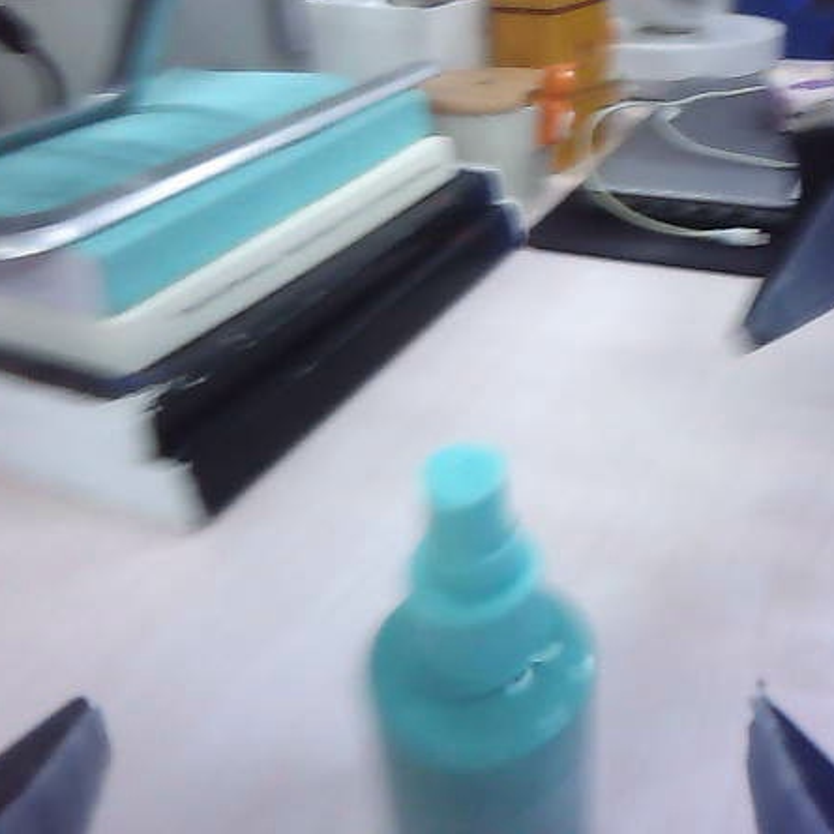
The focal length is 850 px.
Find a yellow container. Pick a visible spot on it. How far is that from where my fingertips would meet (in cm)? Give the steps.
Where the fingertips would meet: at (418, 727), depth ~ 9.5 cm
Yellow container: at (550, 17), depth ~ 60.8 cm
Forward = object depth - fingertip depth = 60.8 - 9.5 = 51.3 cm
Right of the fingertips ~ 4.4 cm
Down from the fingertips ~ -30.0 cm
Total distance = sqrt(forward**2 + right**2 + down**2) = sqrt(51.3**2 + 4.4**2 + (-30.0)**2) = 59.6 cm
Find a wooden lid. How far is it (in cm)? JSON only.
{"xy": [475, 92], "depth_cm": 55.5}
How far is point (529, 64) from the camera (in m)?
0.633
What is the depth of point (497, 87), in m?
0.561
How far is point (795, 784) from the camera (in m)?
0.081
